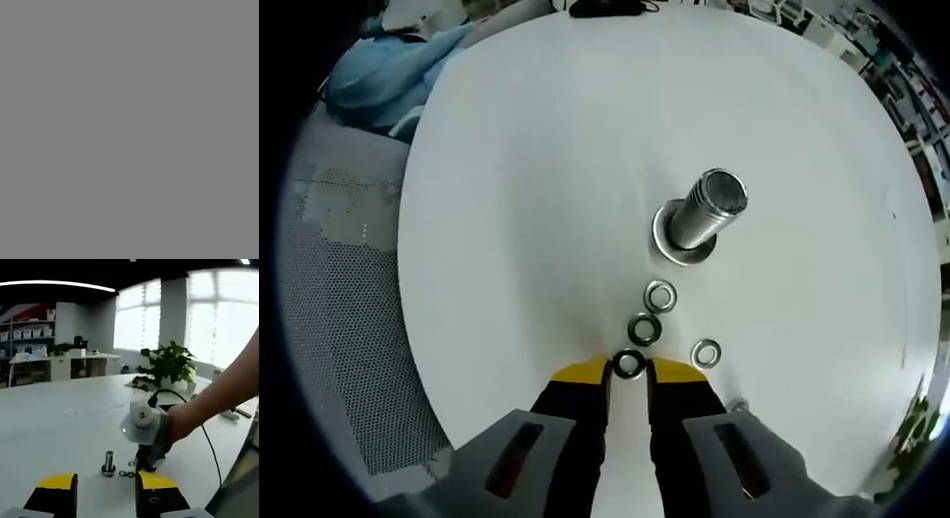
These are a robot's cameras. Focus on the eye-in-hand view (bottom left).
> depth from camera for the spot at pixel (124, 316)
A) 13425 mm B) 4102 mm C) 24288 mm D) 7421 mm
B
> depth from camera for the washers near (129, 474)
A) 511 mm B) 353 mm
B
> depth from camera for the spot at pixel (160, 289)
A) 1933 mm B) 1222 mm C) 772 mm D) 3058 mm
D
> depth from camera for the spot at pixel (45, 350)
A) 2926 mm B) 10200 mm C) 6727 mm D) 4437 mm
A
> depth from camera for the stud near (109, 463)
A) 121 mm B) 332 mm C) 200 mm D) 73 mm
B
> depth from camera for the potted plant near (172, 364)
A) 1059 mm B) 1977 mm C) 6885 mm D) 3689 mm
A
